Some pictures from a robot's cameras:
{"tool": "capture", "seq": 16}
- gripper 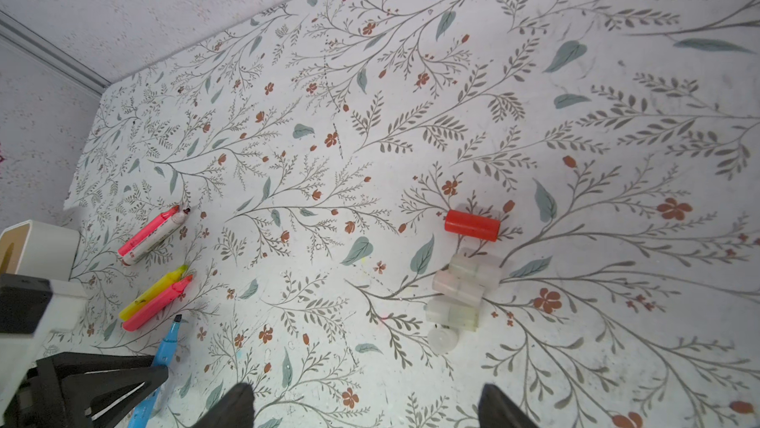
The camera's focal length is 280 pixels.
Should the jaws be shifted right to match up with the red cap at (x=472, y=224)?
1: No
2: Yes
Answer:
2
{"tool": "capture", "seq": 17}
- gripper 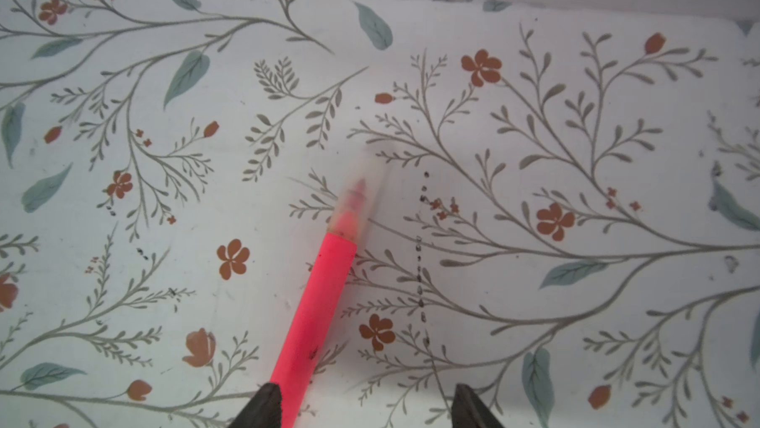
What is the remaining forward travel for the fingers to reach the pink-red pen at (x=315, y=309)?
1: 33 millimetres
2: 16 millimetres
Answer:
1
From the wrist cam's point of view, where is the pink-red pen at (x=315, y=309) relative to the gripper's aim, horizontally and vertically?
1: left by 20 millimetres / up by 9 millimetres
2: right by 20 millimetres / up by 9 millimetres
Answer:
1
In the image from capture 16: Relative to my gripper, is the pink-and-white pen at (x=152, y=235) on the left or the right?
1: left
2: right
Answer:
1
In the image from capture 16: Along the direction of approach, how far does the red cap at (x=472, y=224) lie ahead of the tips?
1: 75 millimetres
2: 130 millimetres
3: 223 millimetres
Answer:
2
